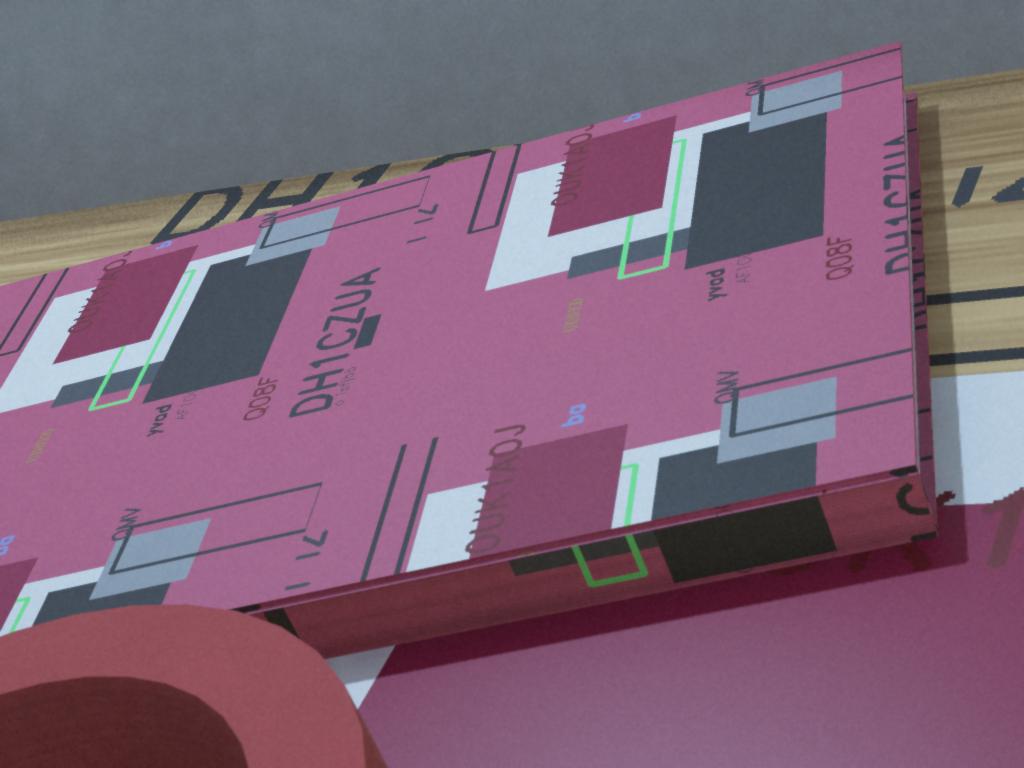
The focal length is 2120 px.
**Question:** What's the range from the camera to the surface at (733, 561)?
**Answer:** 31.1 cm

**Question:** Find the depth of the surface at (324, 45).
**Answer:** 75.6 cm

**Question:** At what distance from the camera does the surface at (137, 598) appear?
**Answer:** 34.3 cm

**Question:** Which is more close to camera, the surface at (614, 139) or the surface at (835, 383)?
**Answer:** the surface at (835, 383)

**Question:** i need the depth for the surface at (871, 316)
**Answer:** 33.4 cm

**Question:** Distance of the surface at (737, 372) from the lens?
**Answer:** 33.5 cm

